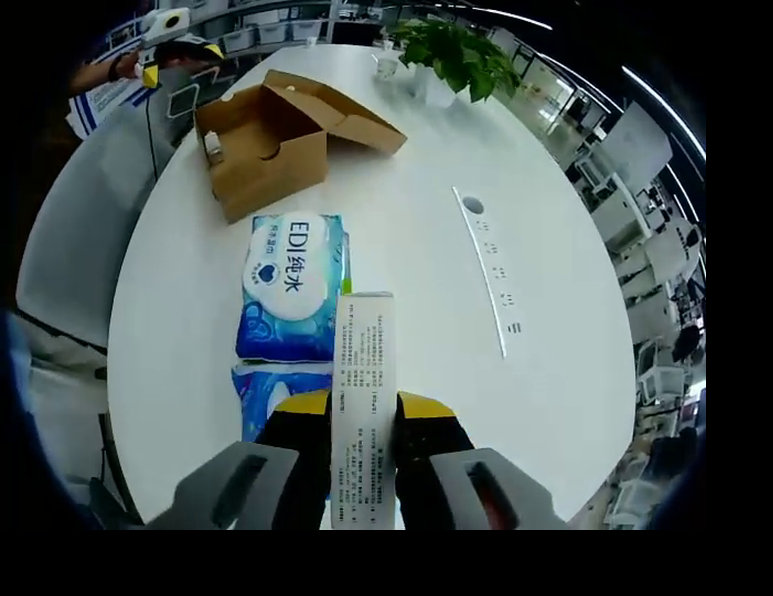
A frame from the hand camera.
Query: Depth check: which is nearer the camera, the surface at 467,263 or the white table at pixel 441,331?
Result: white table at pixel 441,331
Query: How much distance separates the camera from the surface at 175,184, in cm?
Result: 28.9
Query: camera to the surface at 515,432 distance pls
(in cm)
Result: 21.5
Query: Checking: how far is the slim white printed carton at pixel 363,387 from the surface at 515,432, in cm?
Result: 28.2
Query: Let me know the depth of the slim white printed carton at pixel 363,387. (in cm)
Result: 8.9
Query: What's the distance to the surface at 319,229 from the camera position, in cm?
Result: 21.2
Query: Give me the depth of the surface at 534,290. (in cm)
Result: 30.5
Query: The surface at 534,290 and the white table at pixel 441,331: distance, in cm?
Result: 19.6
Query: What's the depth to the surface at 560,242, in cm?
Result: 37.4
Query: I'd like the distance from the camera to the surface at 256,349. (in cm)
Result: 17.5
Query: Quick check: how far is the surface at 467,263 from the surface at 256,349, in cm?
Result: 27.7
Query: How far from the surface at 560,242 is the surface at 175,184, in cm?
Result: 78.3
